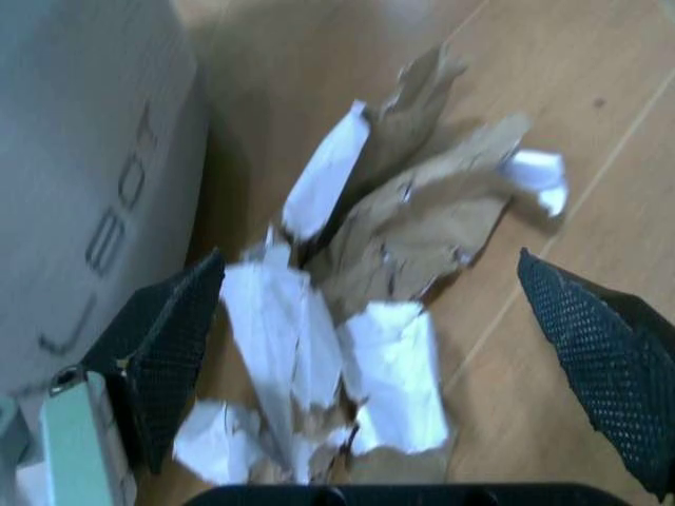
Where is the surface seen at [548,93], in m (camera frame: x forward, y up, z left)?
(0.241, 0.088, -0.153)

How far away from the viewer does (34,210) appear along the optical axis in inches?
4.78

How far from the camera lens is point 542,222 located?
0.653 ft

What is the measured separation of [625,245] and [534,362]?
0.072 metres

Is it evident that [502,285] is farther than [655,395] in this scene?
Yes

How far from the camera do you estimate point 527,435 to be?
15.5cm

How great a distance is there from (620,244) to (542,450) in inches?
3.82

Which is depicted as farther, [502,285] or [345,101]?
[345,101]

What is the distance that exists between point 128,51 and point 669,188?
288mm

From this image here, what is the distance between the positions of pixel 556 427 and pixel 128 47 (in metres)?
0.240

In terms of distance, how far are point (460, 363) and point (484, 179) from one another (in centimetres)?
7.8

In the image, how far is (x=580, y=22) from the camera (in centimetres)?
26.3

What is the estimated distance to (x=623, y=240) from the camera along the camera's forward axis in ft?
0.594

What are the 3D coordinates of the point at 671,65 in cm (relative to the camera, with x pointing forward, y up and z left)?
(22.2, 9.4, -22.1)

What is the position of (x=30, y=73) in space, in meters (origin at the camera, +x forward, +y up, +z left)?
(0.121, 0.049, 0.108)

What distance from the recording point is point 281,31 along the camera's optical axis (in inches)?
14.50

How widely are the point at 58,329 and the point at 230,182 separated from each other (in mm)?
162

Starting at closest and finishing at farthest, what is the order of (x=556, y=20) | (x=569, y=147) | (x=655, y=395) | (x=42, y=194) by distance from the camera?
(x=655, y=395) → (x=42, y=194) → (x=569, y=147) → (x=556, y=20)

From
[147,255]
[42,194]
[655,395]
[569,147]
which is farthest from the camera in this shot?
[569,147]

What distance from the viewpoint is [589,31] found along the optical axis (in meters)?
0.257

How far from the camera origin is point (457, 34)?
0.296 m

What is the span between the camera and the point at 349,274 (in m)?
0.190

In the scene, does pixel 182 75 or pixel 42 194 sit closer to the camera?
pixel 42 194
